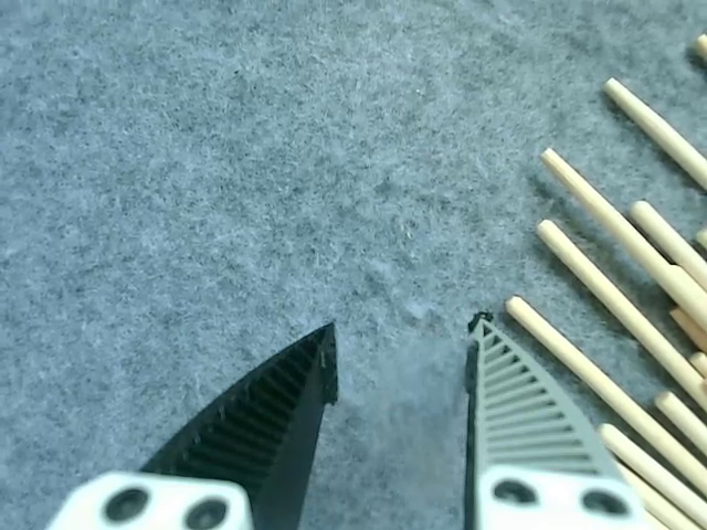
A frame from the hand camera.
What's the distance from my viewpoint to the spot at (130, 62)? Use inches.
approximately 6.5 inches
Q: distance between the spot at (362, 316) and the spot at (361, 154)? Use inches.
approximately 2.0 inches
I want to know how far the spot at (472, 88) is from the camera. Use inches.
approximately 6.1 inches
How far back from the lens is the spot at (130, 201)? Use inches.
approximately 6.4 inches
